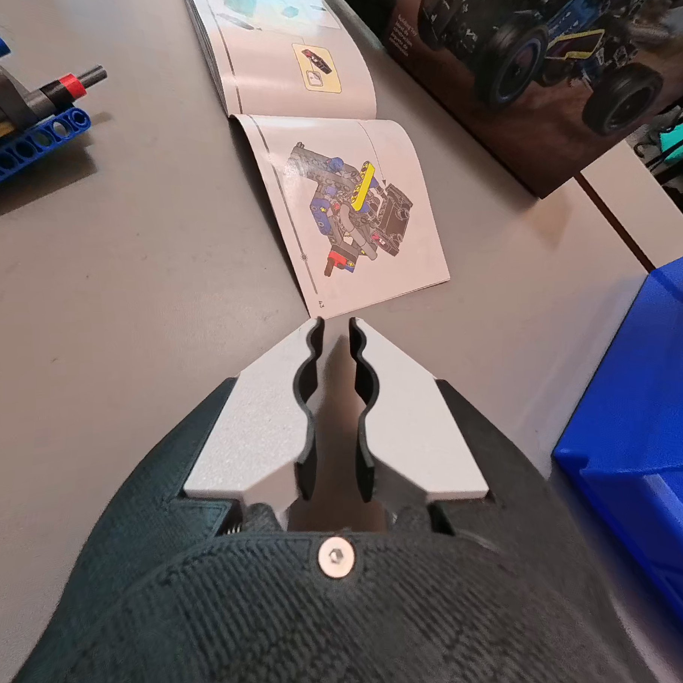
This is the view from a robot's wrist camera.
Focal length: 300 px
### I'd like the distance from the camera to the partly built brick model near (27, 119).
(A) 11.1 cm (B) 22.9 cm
A

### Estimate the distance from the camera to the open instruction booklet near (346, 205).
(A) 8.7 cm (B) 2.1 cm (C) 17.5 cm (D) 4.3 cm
C

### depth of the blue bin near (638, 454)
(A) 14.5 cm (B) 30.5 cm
A

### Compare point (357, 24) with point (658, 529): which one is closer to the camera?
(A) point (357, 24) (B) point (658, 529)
B

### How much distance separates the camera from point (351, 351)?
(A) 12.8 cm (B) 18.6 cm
A

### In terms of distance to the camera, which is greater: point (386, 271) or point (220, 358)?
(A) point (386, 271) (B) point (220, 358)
A

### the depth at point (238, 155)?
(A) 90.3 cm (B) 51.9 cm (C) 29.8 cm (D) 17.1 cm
D

